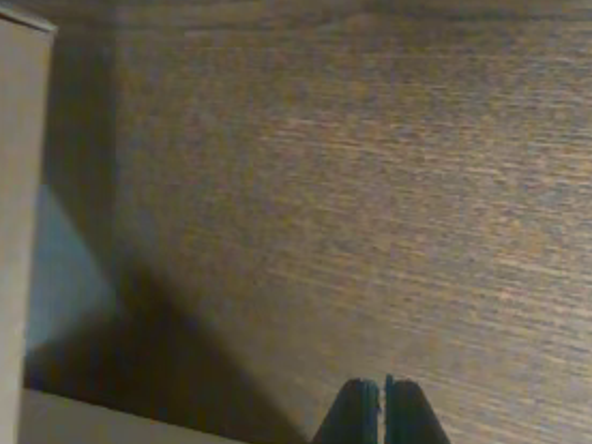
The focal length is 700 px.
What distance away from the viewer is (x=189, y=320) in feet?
0.745

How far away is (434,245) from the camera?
0.158 m

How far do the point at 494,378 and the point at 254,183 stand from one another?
0.260ft

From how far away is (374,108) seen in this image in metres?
0.157

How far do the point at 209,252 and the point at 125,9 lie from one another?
0.240 ft

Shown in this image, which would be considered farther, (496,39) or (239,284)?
(239,284)

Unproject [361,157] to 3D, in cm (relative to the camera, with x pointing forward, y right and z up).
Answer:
(16.4, 1.6, 1.5)

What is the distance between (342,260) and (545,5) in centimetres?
8.2

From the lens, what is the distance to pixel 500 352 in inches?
6.16

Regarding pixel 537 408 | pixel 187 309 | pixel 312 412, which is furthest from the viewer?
pixel 187 309

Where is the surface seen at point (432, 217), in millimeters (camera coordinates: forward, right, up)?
(156, 31, 1)

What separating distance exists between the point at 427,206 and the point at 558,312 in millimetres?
36

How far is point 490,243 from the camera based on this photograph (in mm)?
149

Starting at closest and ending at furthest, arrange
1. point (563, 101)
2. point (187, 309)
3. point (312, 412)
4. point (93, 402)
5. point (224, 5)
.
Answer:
1. point (563, 101)
2. point (224, 5)
3. point (312, 412)
4. point (187, 309)
5. point (93, 402)

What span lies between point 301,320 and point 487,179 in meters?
0.073

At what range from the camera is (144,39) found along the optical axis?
0.199m

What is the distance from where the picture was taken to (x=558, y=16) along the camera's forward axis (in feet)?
0.404

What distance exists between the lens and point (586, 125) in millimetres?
127

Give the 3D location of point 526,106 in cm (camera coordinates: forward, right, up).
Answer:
(13.3, 4.6, 2.3)

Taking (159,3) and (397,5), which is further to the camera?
(159,3)

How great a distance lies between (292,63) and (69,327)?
0.155m

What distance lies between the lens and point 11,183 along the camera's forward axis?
139mm

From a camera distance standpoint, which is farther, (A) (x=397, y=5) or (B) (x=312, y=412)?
(B) (x=312, y=412)
